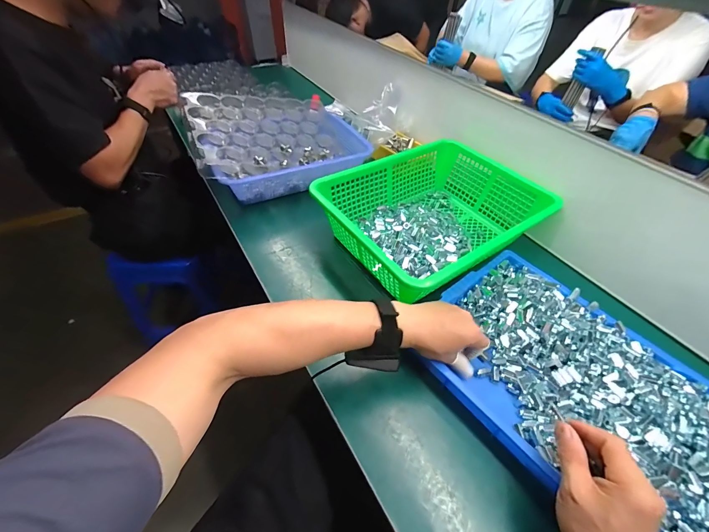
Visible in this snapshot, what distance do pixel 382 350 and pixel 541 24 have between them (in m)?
1.46

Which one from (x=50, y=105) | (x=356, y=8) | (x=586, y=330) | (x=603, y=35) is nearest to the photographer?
(x=586, y=330)

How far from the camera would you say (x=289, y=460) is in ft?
1.54

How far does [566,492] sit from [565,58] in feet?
4.93

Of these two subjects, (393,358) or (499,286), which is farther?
(499,286)

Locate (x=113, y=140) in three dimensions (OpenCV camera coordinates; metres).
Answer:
(-0.515, -0.268, 0.670)

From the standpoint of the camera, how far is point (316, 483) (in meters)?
0.45

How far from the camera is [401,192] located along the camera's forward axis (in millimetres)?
725

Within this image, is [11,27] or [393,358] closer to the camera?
[393,358]

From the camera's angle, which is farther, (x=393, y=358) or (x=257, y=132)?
(x=257, y=132)

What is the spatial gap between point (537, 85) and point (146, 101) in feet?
4.55

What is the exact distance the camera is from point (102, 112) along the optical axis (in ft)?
2.85

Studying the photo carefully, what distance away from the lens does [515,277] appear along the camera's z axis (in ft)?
1.76

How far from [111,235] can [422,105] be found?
93.2 cm

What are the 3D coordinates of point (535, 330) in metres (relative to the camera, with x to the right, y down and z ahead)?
(0.282, 0.100, 0.487)

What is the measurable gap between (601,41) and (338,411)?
1533 millimetres

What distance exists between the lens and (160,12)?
0.70m

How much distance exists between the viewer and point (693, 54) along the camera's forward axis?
0.97m

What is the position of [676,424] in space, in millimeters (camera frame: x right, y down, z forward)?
(403, 198, 392)

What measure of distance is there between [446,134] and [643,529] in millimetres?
845

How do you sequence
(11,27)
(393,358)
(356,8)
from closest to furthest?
(393,358), (11,27), (356,8)

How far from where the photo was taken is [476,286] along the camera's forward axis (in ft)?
1.76

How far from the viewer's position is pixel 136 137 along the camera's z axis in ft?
2.37
